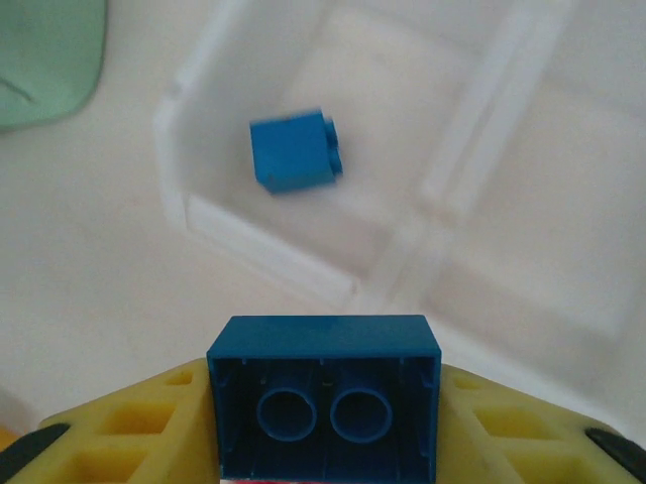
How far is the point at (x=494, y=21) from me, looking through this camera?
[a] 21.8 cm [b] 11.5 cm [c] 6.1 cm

[a] 21.8 cm

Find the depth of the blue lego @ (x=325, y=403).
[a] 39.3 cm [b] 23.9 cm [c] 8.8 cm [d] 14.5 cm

[c] 8.8 cm

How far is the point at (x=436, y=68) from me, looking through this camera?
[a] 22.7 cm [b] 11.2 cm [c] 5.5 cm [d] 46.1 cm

[a] 22.7 cm

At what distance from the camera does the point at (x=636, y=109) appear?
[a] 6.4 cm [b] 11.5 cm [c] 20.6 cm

[c] 20.6 cm

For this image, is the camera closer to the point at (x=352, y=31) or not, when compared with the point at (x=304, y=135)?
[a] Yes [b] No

[b] No

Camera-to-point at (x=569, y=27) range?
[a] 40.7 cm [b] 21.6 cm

[b] 21.6 cm

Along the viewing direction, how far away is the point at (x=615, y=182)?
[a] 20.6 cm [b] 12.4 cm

[a] 20.6 cm

